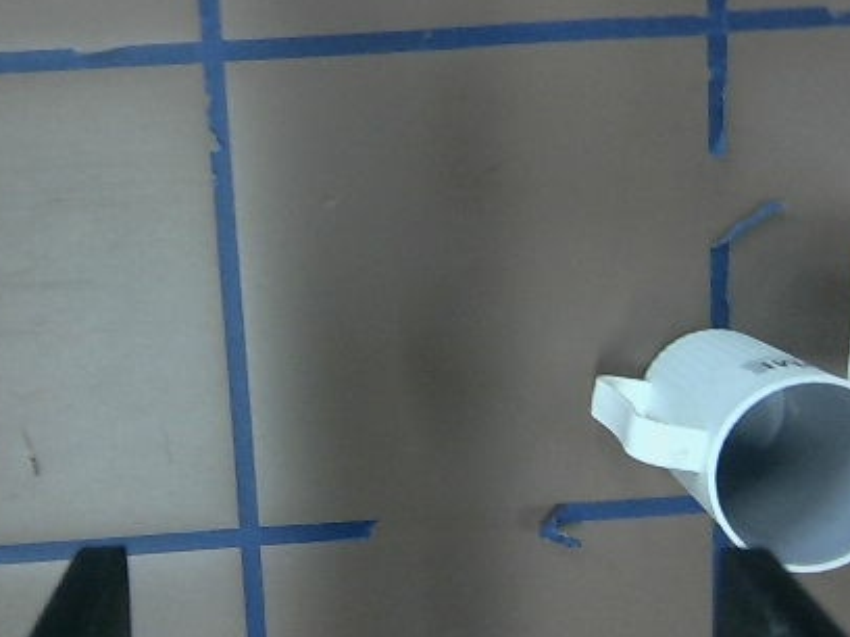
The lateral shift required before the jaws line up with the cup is 0.200 m to the right.
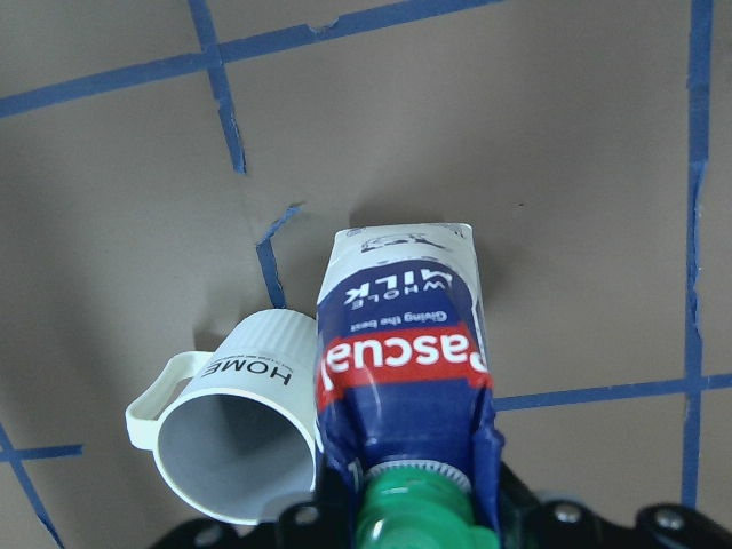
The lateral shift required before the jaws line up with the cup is 0.092 m to the left.
